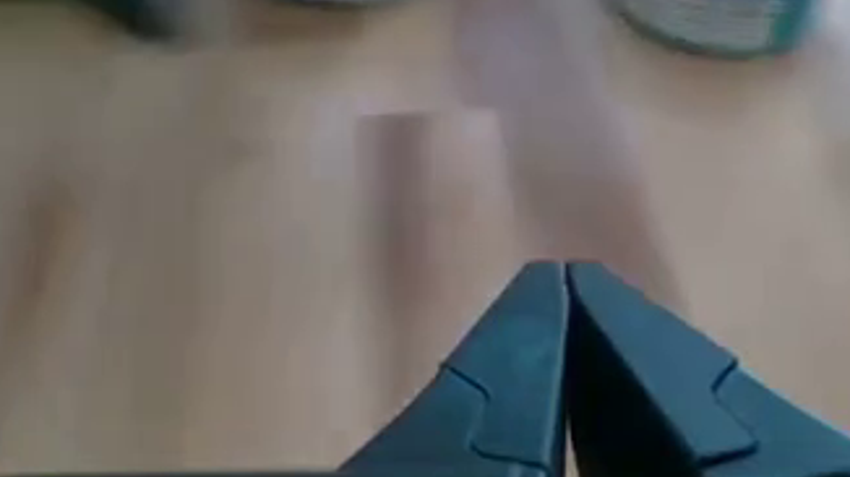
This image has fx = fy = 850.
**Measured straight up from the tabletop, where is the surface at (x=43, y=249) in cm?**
It's 0.0cm up.

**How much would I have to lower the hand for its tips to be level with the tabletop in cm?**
The drop is 11.5cm.

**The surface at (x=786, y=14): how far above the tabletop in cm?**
It's 1.6cm up.

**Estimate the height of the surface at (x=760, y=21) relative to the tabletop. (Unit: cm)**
It's 1.5cm up.

